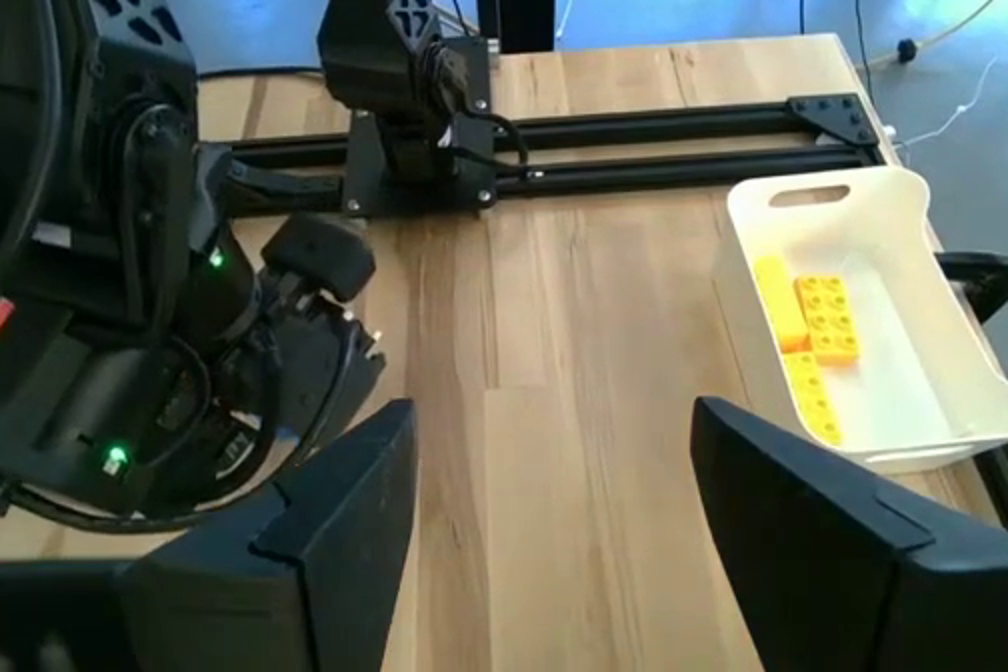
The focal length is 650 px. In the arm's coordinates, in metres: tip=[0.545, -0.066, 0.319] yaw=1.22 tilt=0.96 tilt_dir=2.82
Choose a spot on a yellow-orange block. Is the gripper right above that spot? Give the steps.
Yellow-orange block: pixel (789, 309)
Spot straight below the gripper: (546, 656)
Gap right in the picture: about 0.176 m
Gap up in the picture: about 0.207 m
Picture right, in the arm's axes = (cos(yaw), sin(yaw)) = (cos(1.22), sin(1.22)) = (0.344, 0.939)
Picture up, in the arm's axes = (-sin(yaw), cos(yaw)) = (-0.939, 0.344)
Move = gap right * picture right + gap up * picture up = 0.176 * (0.344, 0.939) + 0.207 * (-0.939, 0.344) = (-0.134, 0.236) m
New position = tip + move = (0.545, -0.066) + (-0.134, 0.236) = (0.411, 0.170) m
Length of the move = sqrt((-0.134)^2 + 0.236^2) = 0.271 m
Lined up (within 0.02 m)? 0.271 >= 0.02, so no
